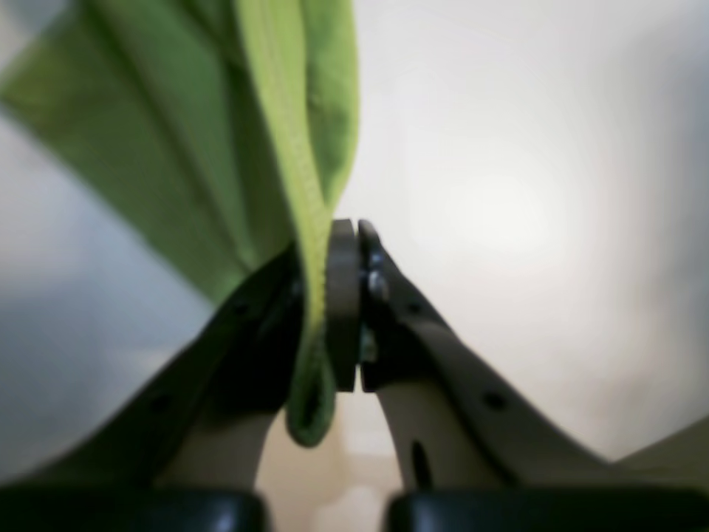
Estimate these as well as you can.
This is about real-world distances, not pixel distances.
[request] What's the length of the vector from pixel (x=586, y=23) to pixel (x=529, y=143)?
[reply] 2 in
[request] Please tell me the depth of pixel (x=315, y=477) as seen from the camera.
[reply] 7 in
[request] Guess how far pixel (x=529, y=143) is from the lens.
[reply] 7 in
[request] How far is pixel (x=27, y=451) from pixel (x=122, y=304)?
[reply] 3 in
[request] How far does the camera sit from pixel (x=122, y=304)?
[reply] 7 in
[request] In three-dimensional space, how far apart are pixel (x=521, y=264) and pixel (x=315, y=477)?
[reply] 5 in
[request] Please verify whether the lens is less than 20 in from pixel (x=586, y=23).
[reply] yes
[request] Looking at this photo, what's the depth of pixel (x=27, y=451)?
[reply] 7 in
